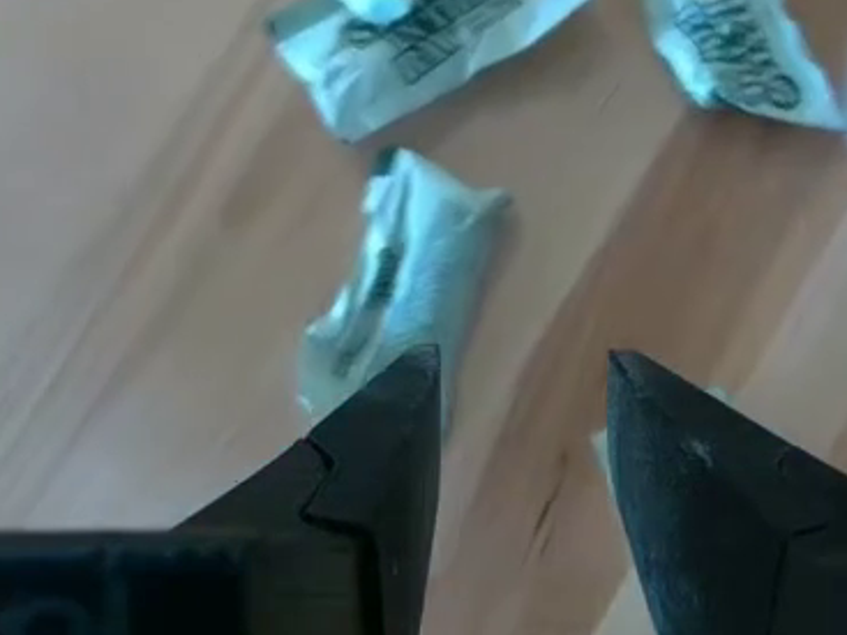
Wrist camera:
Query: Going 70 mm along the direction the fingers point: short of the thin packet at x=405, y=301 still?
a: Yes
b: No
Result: b
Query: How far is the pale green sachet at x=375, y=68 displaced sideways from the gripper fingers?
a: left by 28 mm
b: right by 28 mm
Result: a
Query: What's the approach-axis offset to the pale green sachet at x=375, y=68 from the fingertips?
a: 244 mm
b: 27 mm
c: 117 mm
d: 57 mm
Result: d
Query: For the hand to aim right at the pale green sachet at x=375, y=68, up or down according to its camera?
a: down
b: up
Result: b
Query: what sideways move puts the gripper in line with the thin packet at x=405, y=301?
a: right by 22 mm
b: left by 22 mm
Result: b
